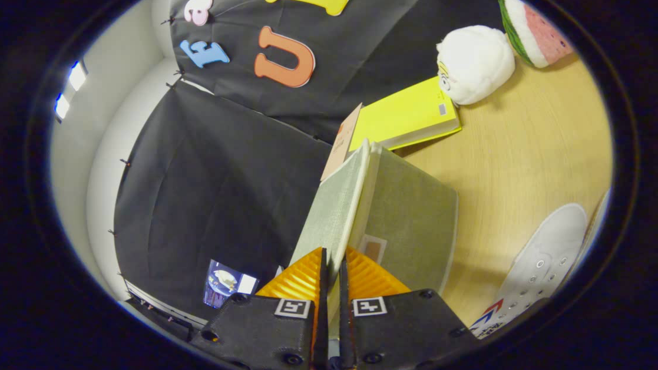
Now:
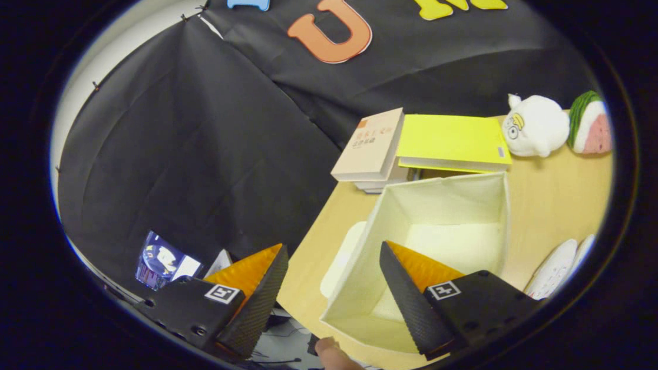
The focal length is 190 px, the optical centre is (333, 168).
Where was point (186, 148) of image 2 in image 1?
[224, 189]
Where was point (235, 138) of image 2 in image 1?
[259, 171]
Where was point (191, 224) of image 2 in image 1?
[246, 248]
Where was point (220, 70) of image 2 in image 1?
[225, 121]
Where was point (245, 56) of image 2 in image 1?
[239, 103]
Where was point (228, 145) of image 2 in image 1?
[256, 178]
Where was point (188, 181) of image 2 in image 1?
[234, 214]
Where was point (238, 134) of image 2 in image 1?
[261, 167]
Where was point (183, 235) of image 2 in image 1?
[241, 260]
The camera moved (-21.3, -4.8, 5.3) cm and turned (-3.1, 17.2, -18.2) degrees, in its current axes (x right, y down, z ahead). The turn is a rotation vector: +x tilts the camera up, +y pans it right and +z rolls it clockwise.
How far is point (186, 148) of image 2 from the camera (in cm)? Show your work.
Match in image 1: (224, 189)
Lens distortion: too large to triangulate
Estimated depth ≈ 69.7 cm
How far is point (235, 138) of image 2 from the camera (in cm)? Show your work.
Match in image 1: (259, 171)
Lens distortion: too large to triangulate
Estimated depth ≈ 80.6 cm
